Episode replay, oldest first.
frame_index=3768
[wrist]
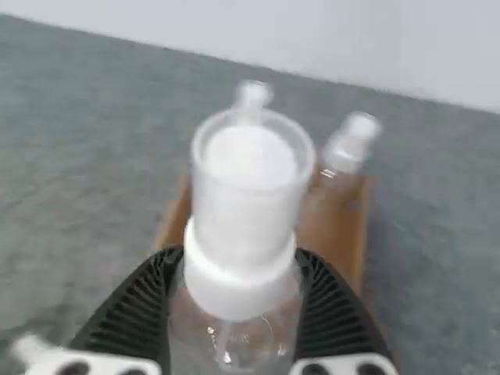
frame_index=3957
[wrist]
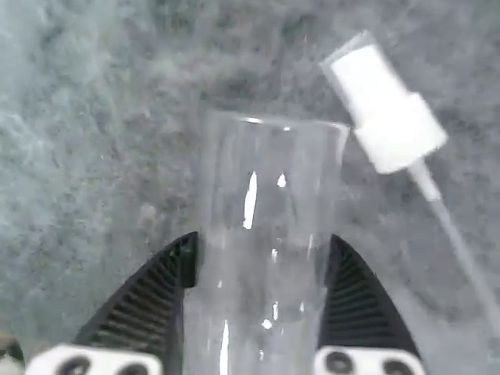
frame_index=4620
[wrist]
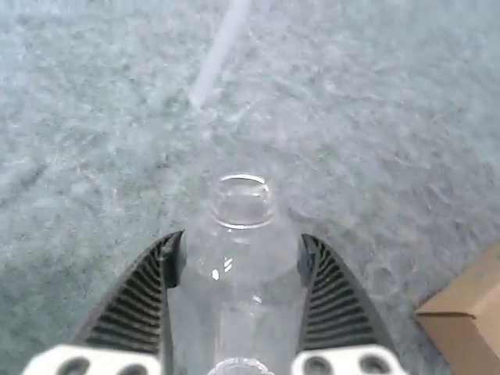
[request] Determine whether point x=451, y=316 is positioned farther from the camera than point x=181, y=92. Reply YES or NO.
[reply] NO
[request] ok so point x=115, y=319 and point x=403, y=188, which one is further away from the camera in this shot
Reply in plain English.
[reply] Between point x=115, y=319 and point x=403, y=188, the object deeper in the scene is point x=403, y=188.
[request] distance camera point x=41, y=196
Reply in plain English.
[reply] In this image, the depth of point x=41, y=196 is roughly 21.3 centimeters.
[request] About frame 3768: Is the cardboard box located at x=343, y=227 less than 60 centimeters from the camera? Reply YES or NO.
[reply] YES
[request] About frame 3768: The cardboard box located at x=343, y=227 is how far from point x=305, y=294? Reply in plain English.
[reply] Point x=305, y=294 and the cardboard box located at x=343, y=227 sit about 25.0 centimeters from each other.
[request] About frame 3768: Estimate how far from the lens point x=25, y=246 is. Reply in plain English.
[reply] From the lens, point x=25, y=246 is about 31.9 centimeters away.
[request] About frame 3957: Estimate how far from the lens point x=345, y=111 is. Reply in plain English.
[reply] Point x=345, y=111 has a depth from the camera of 11.9 centimeters.
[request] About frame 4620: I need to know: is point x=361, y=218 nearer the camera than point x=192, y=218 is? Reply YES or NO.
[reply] NO
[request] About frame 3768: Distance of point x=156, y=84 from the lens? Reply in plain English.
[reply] The image puts point x=156, y=84 at a depth of 43.1 centimeters.
